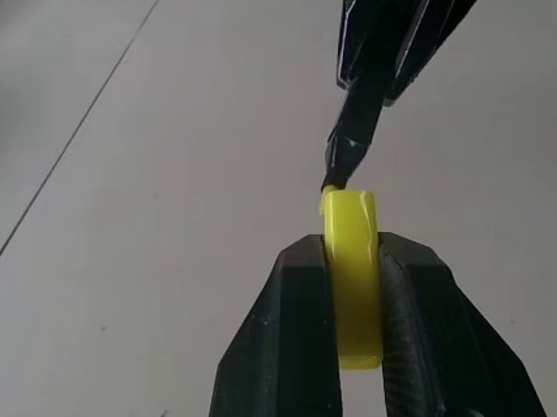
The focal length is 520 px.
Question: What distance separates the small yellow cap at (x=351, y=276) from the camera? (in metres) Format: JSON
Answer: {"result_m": 0.09}

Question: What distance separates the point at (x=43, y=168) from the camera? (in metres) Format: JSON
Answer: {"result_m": 0.29}

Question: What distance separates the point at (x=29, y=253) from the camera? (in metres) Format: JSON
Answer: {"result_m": 0.24}

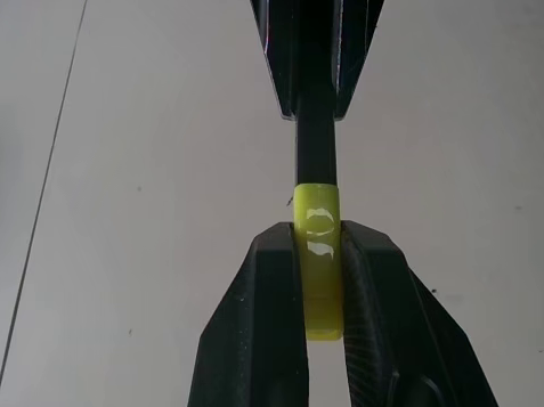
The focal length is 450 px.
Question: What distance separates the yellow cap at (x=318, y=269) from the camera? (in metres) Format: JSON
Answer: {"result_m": 0.09}

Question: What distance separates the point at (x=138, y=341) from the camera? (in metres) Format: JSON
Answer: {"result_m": 0.20}

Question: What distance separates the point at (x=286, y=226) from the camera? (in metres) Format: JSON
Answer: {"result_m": 0.10}

